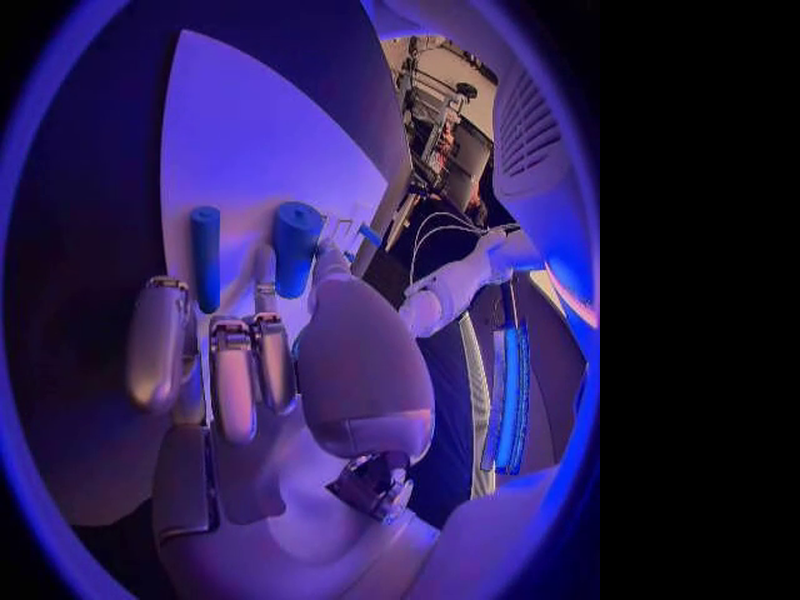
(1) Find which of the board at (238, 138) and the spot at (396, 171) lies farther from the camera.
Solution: The spot at (396, 171).
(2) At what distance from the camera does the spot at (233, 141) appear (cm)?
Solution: Roughly 6.7 centimetres.
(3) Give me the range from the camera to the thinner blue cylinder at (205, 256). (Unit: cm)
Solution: Roughly 7.3 centimetres.
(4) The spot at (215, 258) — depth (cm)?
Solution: Roughly 7.7 centimetres.
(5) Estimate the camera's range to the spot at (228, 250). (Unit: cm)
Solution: Roughly 10.4 centimetres.
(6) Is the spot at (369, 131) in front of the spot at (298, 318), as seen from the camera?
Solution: Yes.
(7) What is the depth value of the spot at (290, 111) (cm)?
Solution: Roughly 7.8 centimetres.
